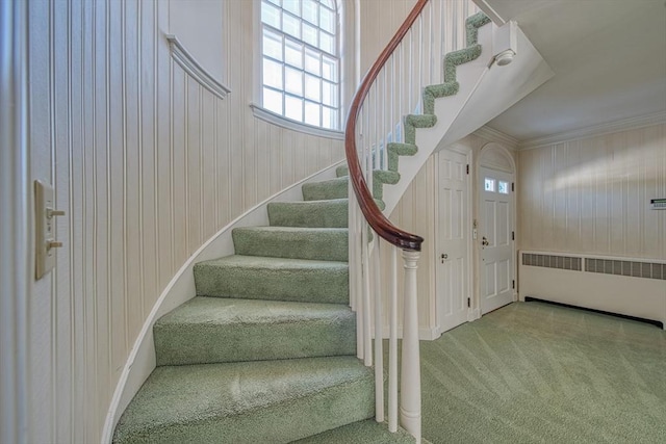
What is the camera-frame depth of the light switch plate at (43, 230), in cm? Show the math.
Edge pixels: (43, 182), (43, 277)
Actual size across the line of sight ≈ 15.4 cm
Size in the image = 277 - 182 = 95 px
Focal length ≈ 290 px
Distance from the camera = focal length · actual size / size in the image = 290 · 15.4 / 95 = 47.0 cm
